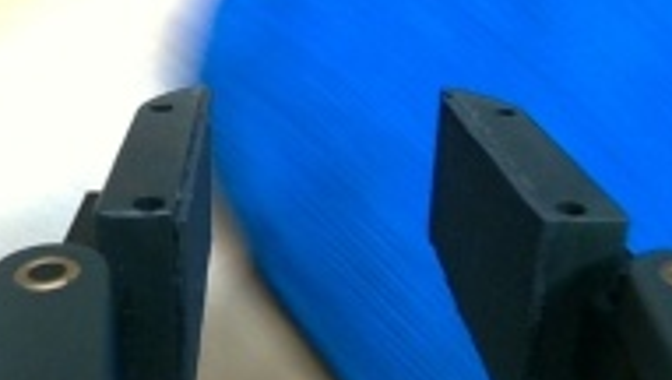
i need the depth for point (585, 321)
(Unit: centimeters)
7.9
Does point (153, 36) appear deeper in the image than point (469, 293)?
Yep
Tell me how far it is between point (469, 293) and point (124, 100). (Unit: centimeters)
7.6
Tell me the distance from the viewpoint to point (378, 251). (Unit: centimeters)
13.4
